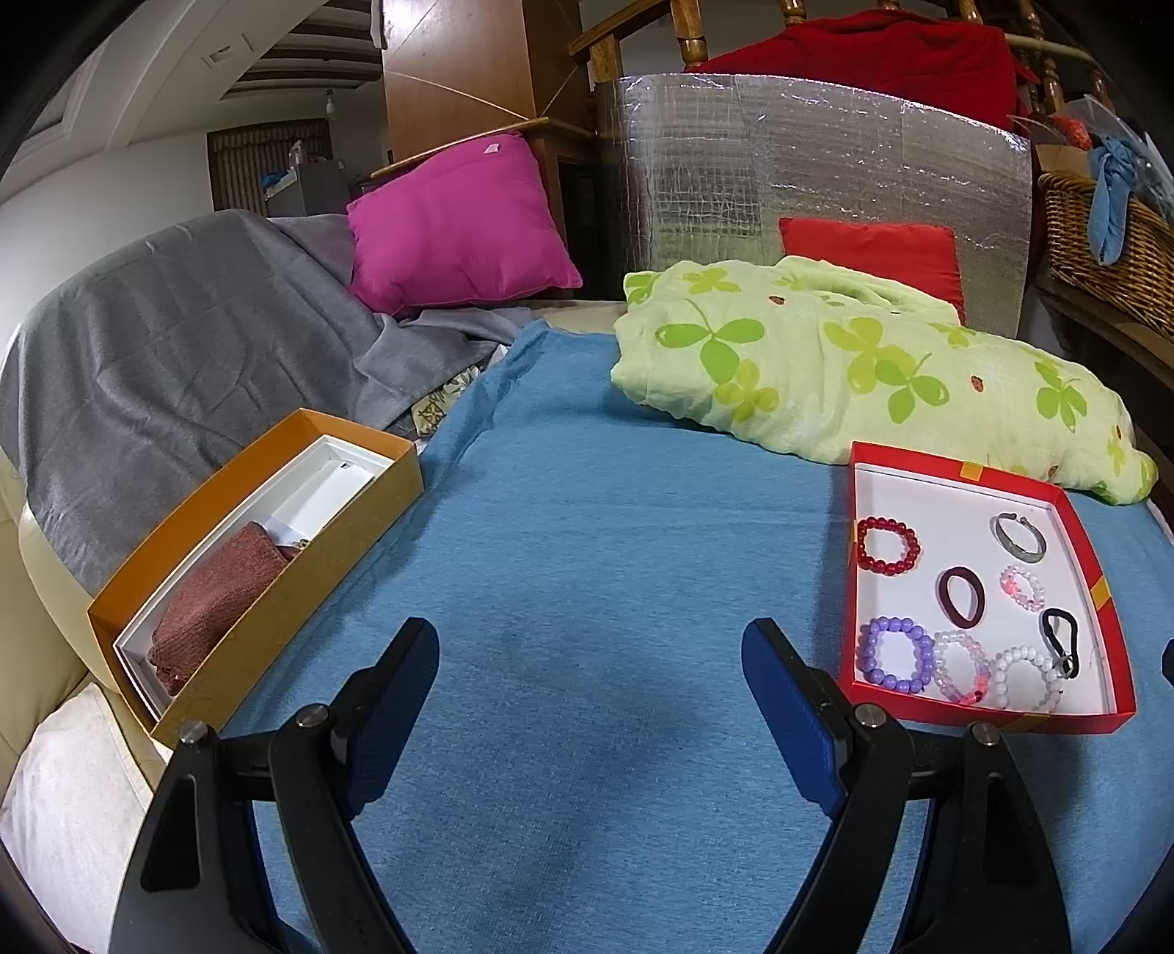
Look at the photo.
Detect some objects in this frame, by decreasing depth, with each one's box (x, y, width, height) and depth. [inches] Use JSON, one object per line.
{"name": "magenta pillow", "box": [348, 133, 234, 183], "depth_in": 24.3}
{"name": "green floral blanket", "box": [611, 256, 545, 247], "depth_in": 15.8}
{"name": "brown cardboard box", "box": [89, 410, 334, 337], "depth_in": 9.3}
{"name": "purple beaded bracelet", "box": [858, 616, 77, 78], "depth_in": 8.7}

